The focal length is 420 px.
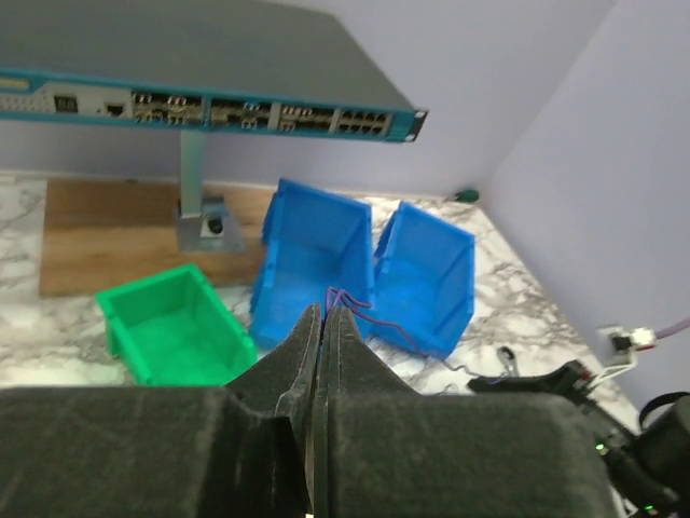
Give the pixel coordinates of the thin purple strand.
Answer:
(347, 303)

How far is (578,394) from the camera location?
425 mm

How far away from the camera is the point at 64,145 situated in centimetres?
64.1

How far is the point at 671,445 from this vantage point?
0.355 metres

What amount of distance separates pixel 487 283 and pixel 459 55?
17.60 inches

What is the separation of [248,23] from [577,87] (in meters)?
0.715

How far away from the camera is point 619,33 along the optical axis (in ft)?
2.664

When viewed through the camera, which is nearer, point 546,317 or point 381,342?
point 381,342

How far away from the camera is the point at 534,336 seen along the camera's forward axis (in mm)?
819

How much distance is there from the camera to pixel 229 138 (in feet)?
2.408

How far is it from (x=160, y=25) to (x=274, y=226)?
0.264 metres

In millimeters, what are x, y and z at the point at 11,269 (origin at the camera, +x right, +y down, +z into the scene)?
(-427, 6, 529)

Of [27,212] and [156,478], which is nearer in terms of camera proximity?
[156,478]

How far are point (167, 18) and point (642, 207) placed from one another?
2.751 feet

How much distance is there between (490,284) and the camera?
0.881m

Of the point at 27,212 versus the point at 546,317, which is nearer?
the point at 27,212

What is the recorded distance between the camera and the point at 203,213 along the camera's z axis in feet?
2.063

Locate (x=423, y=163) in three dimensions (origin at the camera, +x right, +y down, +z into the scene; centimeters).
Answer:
(17.1, -22.8, 95.8)
